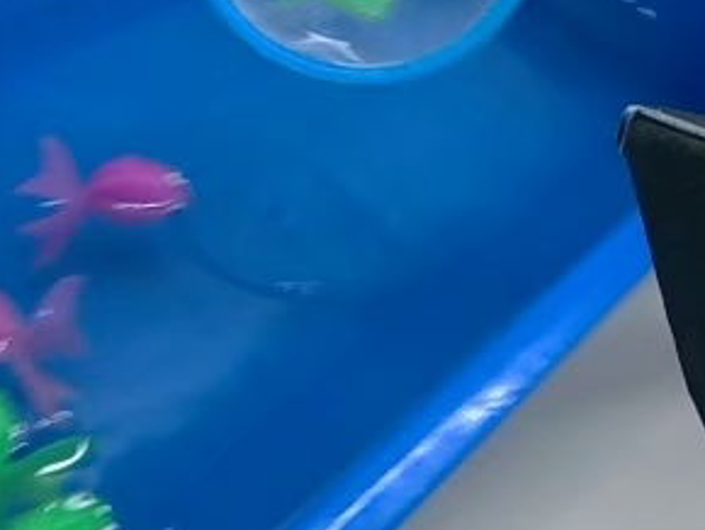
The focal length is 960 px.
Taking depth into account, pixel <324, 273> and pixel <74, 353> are 6.2 centimetres apart.
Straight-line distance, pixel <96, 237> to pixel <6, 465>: 6.1 centimetres.
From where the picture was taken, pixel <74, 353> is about 20.7 centimetres away.
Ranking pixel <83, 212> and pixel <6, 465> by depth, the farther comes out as pixel <83, 212>.
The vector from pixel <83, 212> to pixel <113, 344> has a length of 3.7 centimetres.
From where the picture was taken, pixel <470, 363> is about 16.7 centimetres away.
